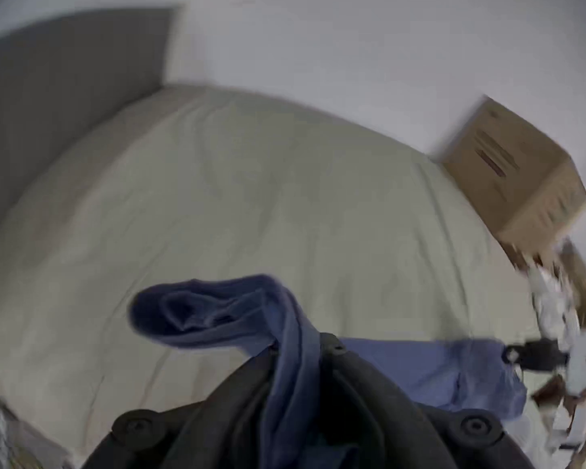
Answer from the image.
Distance from camera: which is greater, the spot at (226,210) or the spot at (376,174)?

Looking at the spot at (226,210) and the spot at (376,174), the one further back is the spot at (376,174).

Distance from camera to the spot at (152,169): does it exceed 60 centimeters? (Y/N)

N

Is the spot at (302,52) further back in the scene than the spot at (388,271)? (Y/N)

Y

What's the straight distance from the spot at (226,210) over to the spot at (388,271)?

distance from the spot at (226,210) to the spot at (388,271) is roughly 31.0 centimeters

More than 21 centimeters between the camera and the spot at (107,218)? (Y/N)

Y

what is distance between the spot at (376,174) and the spot at (302,52)

A straight line from the spot at (376,174) to the spot at (302,52) would be 62.5 centimeters long.

Depth to the spot at (434,176), please.

The spot at (434,176) sits 86.5 centimeters from the camera.

